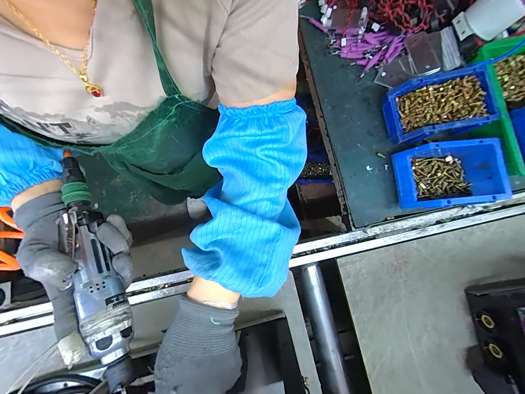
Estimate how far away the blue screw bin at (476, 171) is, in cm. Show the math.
Edge pixels: (395, 180), (506, 168)
True size ≈ 20.8 cm
Size in the image = √((506 − 395)² + (180 − 168)²) = 112 px
Focal length ≈ 220 px
Depth = focal length × true size / size in the image = 220 × 20.8 / 112 = 40.9 cm
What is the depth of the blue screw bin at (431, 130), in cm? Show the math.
Edge pixels: (383, 118), (492, 92)
True size ≈ 21.4 cm
Size in the image = √((492 − 383)² + (118 − 92)²) = 112 px
Depth = focal length × true size / size in the image = 220 × 21.4 / 112 = 42.0 cm
